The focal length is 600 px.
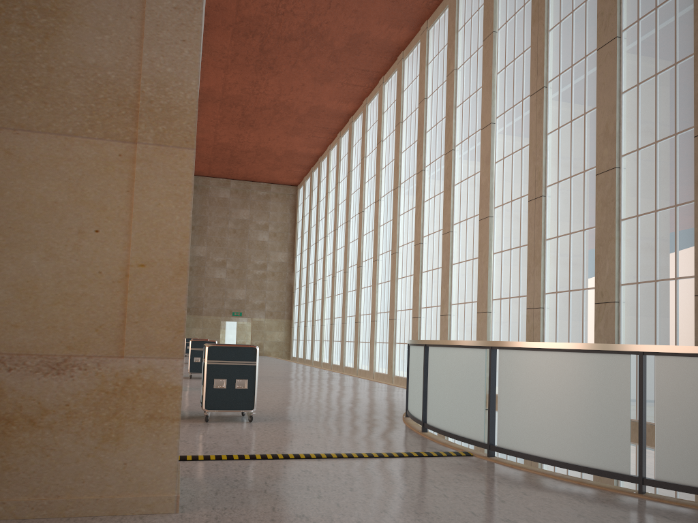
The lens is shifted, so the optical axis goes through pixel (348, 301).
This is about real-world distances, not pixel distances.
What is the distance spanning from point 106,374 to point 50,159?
2.08 metres

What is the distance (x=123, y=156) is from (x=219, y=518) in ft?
11.7

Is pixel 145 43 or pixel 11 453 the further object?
pixel 145 43

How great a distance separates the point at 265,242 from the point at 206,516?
5576cm

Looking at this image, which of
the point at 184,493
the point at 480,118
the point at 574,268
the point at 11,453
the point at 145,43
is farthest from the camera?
the point at 480,118

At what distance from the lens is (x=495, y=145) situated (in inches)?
871

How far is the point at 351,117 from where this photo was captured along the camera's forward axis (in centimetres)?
4200

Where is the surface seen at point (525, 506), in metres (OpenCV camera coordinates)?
(1.86, 2.18, 6.38)

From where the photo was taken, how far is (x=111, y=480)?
220 inches

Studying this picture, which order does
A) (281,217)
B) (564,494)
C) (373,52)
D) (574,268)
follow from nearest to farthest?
1. (564,494)
2. (574,268)
3. (373,52)
4. (281,217)

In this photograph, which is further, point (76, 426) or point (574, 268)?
point (574, 268)

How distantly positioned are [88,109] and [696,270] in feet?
40.6

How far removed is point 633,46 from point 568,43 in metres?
3.05

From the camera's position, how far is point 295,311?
196 feet

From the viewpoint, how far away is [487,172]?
22350mm

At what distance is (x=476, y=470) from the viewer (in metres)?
8.20

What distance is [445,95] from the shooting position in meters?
26.8

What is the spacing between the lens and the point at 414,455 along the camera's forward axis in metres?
9.00

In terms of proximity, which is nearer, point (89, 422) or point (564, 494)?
point (89, 422)

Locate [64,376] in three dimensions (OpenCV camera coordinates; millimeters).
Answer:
(-2612, 691, 5536)

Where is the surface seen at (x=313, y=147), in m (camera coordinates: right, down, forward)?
(-2.85, -12.47, 48.95)

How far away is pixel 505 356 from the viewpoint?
893 centimetres

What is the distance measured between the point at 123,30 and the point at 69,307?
8.97 ft
